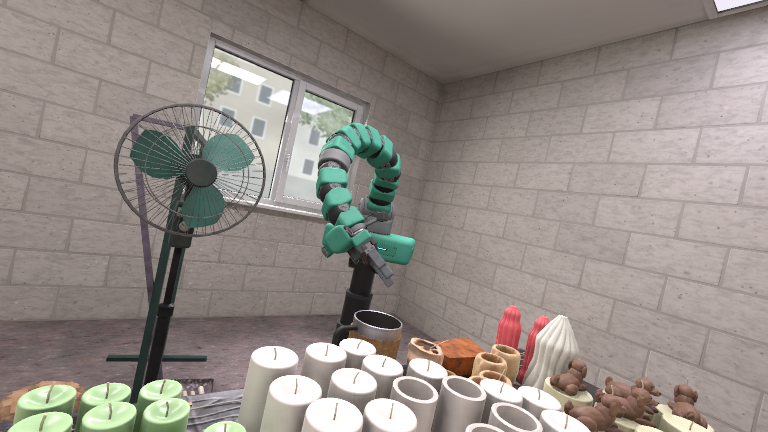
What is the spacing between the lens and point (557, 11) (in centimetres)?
222.4

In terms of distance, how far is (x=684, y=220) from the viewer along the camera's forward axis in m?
1.946

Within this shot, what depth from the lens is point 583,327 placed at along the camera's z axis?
2.271 meters

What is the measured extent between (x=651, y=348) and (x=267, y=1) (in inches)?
140.87

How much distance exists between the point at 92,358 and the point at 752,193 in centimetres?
367.8

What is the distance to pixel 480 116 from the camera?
3.285 m

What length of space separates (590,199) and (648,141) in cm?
48.9

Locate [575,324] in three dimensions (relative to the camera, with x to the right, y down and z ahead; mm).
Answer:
(1338, 758, 2313)

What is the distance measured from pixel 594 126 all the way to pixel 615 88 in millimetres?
281

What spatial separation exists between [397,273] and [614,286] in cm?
211.8

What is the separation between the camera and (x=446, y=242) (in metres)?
3.369

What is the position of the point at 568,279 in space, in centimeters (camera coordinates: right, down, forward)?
(133.6, 46.0, 239.7)

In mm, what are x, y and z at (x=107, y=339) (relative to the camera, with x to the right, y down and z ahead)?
(-1714, 766, 2052)

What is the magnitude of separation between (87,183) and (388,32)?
2.546m

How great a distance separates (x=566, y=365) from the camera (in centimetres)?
70.6

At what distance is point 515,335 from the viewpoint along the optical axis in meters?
0.860

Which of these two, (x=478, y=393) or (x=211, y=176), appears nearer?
(x=478, y=393)

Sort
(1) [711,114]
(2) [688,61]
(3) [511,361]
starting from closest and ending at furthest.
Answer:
(3) [511,361] < (1) [711,114] < (2) [688,61]

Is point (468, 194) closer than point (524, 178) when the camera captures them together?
No

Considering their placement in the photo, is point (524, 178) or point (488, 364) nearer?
point (488, 364)

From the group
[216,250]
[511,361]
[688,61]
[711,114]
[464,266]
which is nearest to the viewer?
[511,361]

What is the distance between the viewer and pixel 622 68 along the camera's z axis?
2.340 meters

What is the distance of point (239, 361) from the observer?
2.128 meters
